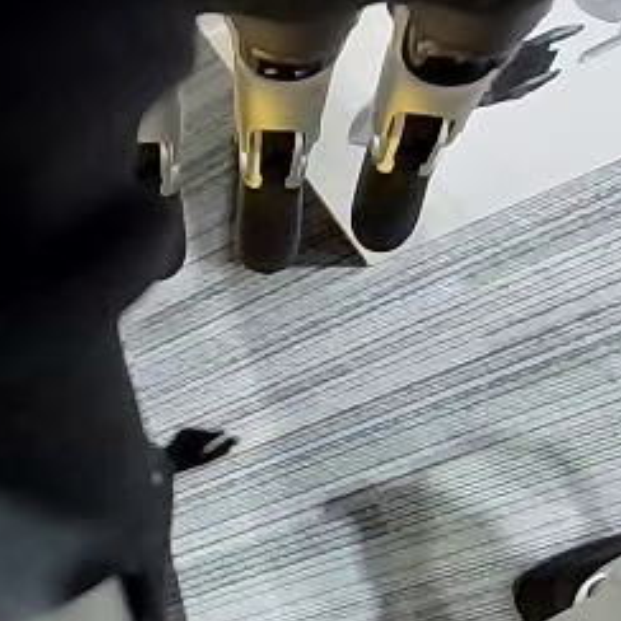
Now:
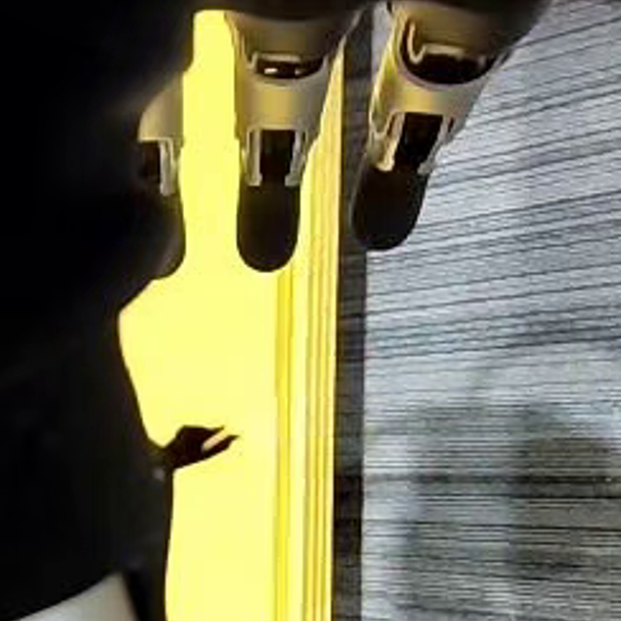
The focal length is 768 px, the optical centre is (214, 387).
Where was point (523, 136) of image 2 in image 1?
[256, 380]
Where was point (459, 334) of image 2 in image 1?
[254, 564]
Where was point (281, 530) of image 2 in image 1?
out of view
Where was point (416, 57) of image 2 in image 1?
on the gripper
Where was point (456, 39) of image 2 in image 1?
on the gripper
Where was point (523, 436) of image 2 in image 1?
out of view
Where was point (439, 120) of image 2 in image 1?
on the gripper
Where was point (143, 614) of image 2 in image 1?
on the gripper
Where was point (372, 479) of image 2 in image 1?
out of view
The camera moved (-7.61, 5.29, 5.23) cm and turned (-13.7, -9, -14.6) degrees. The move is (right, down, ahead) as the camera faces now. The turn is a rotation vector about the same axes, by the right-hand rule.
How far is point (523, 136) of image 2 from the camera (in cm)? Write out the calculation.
Same point in image 1: (256, 380)
Lens distortion: small
Corrected for the turn = (256, 380) rotated by (13.7, 9, 14.6) degrees = (406, 219)
Parallax in x = 406 - 523 = -117 px
Pixels from centre = 406 - 214 = 192 px
Depth = (focal length · move right - pixels from centre · move ahead) / parallax = (768 · (-7.61) - 192 · 5.23) / (-117) = (-5844.48 - 1004.16) / (-117) = -6848.64 / (-117) = 58.5 cm
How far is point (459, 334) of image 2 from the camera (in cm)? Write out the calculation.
Same point in image 1: (254, 564)
Lens distortion: small
Corrected for the turn = (254, 564) rotated by (13.7, 9, 14.6) degrees = (351, 400)
Parallax in x = 351 - 459 = -108 px
Pixels from centre = 351 - 214 = 137 px
Depth = (focal length · move right - pixels from centre · move ahead) / parallax = (768 · (-7.61) - 137 · 5.23) / (-108) = (-5844.48 - 716.51) / (-108) = -6560.99 / (-108) = 60.7 cm
